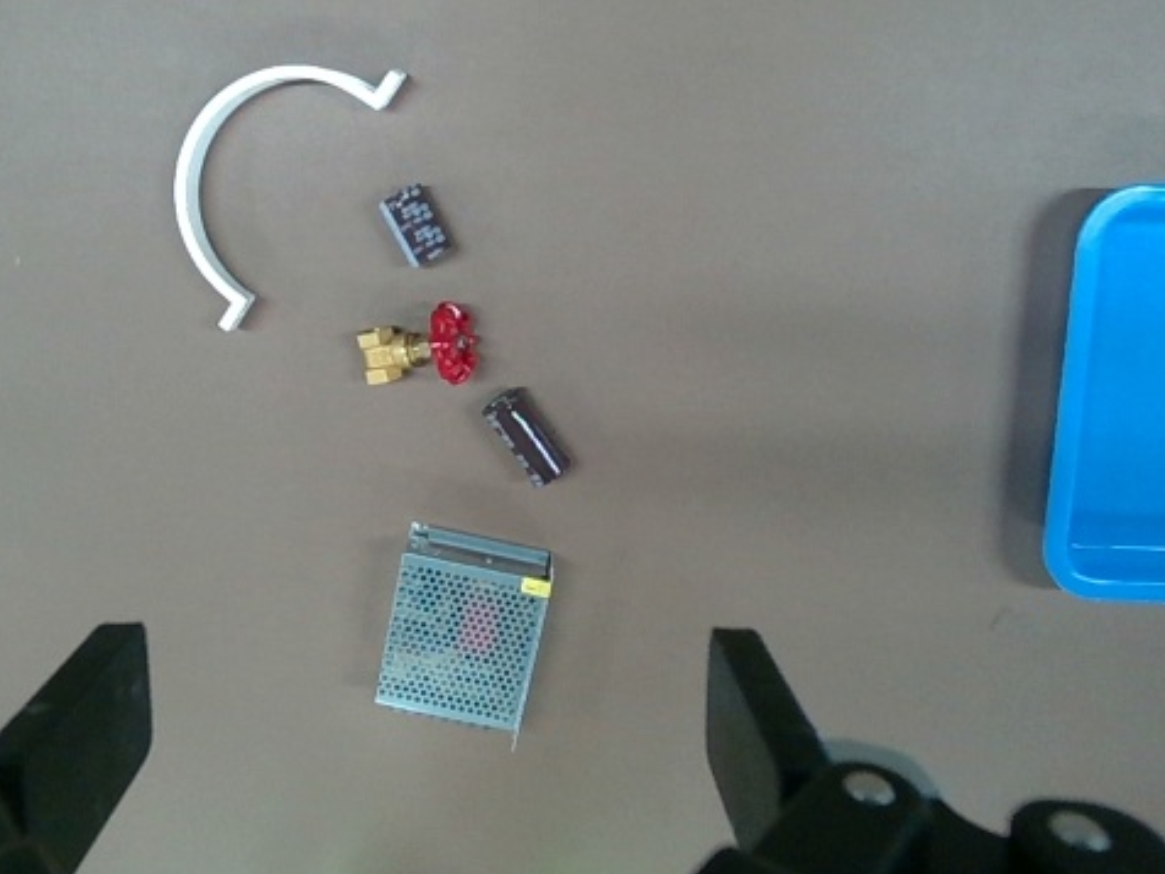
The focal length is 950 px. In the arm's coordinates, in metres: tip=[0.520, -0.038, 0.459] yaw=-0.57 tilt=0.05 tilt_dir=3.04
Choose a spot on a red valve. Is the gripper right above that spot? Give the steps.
Red valve: pixel (456, 346)
Going straight down, the gripper lands at: (506, 336)
Error right in the image ≈ -0.029 m
Error up in the image ≈ -0.001 m
Image right, in the arm's axes = (cos(yaw), sin(yaw)) = (cos(-0.57), sin(-0.57)) = (0.842, -0.540)
Image up, in the arm's axes = (-sin(yaw), cos(yaw)) = (0.540, 0.842)
Move = error right * image right + error up * image up = -0.029 * (0.842, -0.540) + (-0.001) * (0.540, 0.842) = (-0.025, 0.015) m
New position = tip + move = (0.520, -0.038) + (-0.025, 0.015) = (0.495, -0.023) m
Length of the move = sqrt((-0.025)^2 + 0.015^2) = 0.029 m
Lined up (within 0.02 m)? 0.029 >= 0.02, so no
